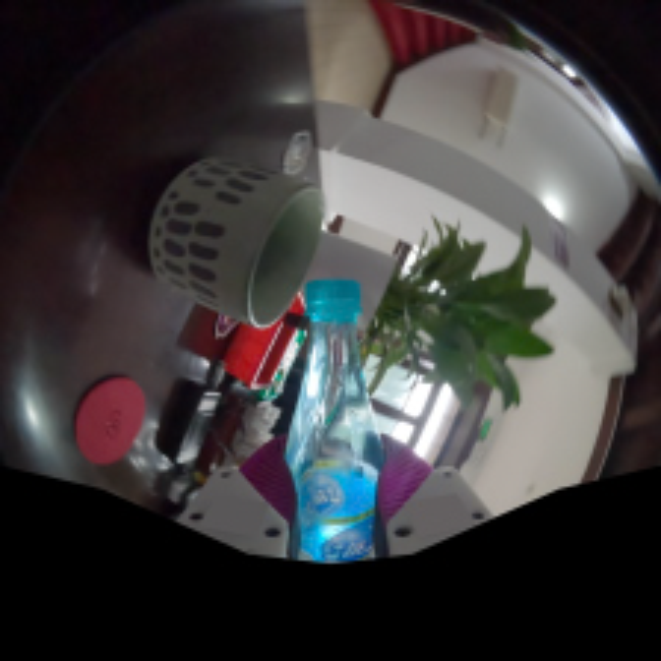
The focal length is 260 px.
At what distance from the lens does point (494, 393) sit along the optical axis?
3235mm

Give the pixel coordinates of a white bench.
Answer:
[500, 98]

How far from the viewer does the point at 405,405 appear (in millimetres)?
3579

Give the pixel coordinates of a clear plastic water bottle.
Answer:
(334, 414)

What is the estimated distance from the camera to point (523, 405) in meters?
2.75

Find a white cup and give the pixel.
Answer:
(252,243)

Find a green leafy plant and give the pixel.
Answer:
(473,308)

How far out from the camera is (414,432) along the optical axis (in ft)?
11.43

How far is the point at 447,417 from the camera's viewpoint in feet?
11.45

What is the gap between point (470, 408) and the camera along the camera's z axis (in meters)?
3.37

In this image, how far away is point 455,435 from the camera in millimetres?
3393

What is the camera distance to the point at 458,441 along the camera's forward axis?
10.644 feet
